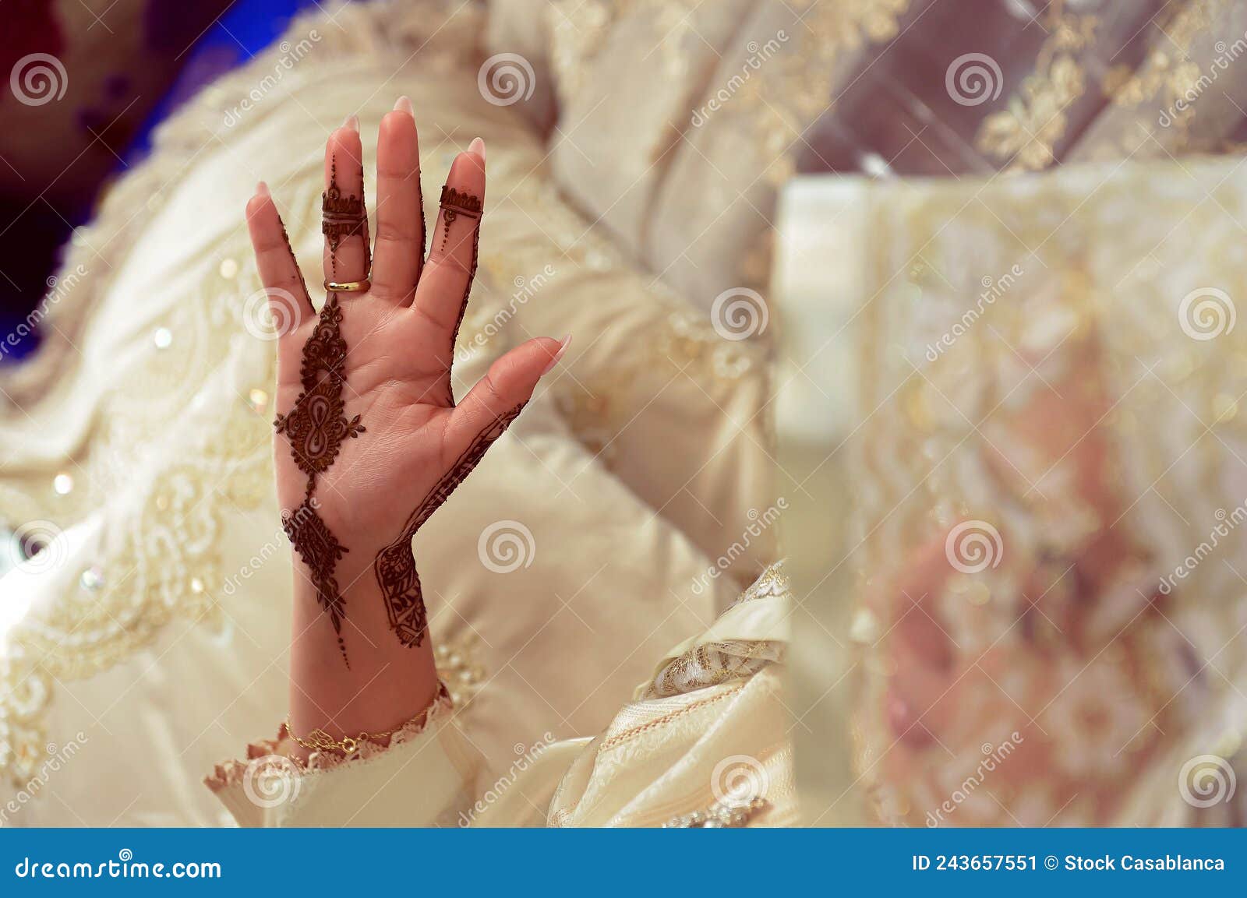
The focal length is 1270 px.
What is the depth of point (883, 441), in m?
0.334
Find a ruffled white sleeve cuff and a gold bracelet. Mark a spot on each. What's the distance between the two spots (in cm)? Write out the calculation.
Ruffled white sleeve cuff: at (357, 780), depth ≈ 49.5 cm
Gold bracelet: at (353, 742), depth ≈ 49.7 cm
Offset across the image ≈ 1.4 cm
Depth offset = 49.7 − 49.5 = 0.2 cm
Distance = √(offset across the image² + depth offset²) = √(1.4² + 0.2²) = 1.4 cm
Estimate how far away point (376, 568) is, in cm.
49.2
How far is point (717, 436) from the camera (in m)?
0.611
